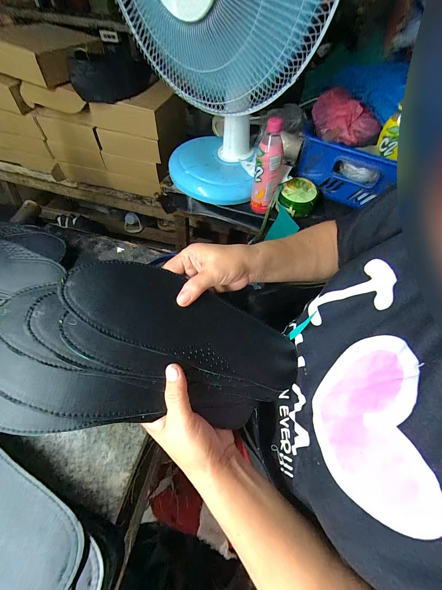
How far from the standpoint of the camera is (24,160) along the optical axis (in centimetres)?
100.5

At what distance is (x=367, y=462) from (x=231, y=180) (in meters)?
0.644

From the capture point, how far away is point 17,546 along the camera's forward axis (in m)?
0.183

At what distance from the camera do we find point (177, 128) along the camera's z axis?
0.761 meters

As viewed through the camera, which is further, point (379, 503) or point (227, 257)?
point (227, 257)

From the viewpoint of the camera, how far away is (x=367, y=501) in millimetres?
160

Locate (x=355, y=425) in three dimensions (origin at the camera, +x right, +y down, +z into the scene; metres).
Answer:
(0.102, 0.100, 0.182)

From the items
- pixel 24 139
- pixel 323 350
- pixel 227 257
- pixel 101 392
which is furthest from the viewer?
pixel 24 139

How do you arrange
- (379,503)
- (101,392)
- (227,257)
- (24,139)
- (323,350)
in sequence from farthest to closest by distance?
(24,139), (227,257), (323,350), (101,392), (379,503)

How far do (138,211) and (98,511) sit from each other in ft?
3.286

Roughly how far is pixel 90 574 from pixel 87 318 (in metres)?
0.199

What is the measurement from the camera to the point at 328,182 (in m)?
0.617

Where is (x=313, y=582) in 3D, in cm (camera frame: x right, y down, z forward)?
(7.7, 24.1, 20.0)

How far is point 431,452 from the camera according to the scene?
13.6 centimetres

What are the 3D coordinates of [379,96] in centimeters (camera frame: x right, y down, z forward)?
(39.7, -49.8, 59.8)

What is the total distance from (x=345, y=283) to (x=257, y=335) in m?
0.113

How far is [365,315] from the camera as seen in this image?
20.8 centimetres

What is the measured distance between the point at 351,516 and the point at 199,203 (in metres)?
0.664

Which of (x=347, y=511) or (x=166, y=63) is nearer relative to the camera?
(x=347, y=511)

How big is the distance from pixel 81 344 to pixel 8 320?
0.079 metres

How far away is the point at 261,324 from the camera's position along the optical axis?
0.296 meters

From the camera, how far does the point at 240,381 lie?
261mm

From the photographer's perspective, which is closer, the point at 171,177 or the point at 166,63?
the point at 166,63
